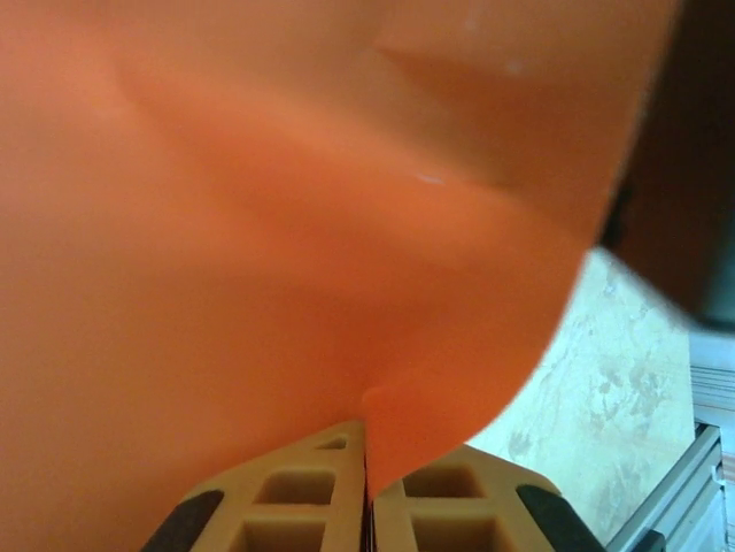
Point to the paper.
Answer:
[230,230]

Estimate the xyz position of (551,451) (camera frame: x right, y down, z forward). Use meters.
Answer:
(0.124, 0.117, 0.292)

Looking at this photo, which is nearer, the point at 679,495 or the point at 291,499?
the point at 291,499

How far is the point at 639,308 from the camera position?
38.4cm

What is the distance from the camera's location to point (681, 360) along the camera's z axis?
17.78 inches

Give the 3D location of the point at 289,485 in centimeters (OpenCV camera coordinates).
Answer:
(-1.2, 3.5, 7.3)

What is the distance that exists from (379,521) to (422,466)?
0.049ft

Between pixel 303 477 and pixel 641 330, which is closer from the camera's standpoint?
pixel 303 477

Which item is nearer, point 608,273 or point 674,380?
point 608,273

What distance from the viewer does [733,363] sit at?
504mm

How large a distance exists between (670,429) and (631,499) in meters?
0.100

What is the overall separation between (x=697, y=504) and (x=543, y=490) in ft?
1.884

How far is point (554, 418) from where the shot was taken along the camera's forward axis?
0.294 m

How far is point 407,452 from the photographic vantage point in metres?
0.076

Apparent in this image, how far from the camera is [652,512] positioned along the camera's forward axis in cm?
40.0

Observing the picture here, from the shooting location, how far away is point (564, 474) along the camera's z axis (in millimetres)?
302

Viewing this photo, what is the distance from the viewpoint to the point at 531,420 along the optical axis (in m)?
0.277

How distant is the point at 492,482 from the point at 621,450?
36.9 cm
